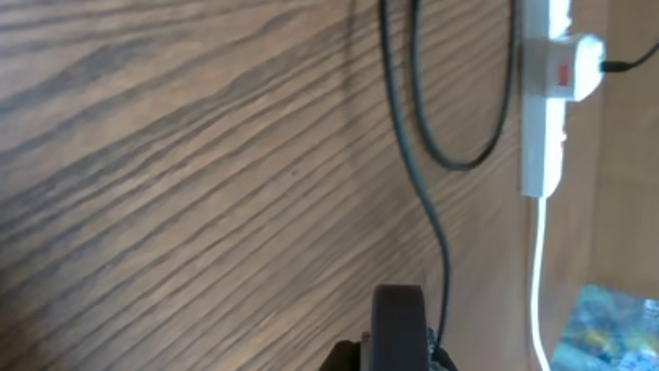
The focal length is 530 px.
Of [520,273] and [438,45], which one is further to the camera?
[520,273]

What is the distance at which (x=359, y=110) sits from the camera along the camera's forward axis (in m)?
0.256

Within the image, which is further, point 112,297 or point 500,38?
point 500,38

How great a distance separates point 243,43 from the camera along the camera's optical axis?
0.636ft

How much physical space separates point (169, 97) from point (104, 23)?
0.029 m

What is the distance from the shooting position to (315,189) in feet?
0.785

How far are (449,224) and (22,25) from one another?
11.25 inches

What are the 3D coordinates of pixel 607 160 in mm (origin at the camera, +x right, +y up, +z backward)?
(448, 41, -810)

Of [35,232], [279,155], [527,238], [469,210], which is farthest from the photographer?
[527,238]

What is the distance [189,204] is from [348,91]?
3.77 inches

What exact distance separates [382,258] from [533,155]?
0.240m

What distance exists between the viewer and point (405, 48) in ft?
0.930

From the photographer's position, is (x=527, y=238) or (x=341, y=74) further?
(x=527, y=238)

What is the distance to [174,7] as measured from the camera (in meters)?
0.170

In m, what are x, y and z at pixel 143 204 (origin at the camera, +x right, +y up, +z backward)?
(-0.056, -0.006, -0.172)

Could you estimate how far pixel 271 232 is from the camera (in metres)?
0.221

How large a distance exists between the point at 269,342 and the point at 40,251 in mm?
107

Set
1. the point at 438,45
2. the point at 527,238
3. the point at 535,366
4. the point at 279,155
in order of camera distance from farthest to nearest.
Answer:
1. the point at 535,366
2. the point at 527,238
3. the point at 438,45
4. the point at 279,155

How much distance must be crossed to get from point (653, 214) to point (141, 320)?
2.791ft

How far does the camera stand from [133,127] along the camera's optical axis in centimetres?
16.6

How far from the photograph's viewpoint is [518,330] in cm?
56.5

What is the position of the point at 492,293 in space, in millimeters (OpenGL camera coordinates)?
(148, -97, -468)

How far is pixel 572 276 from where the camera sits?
30.99 inches
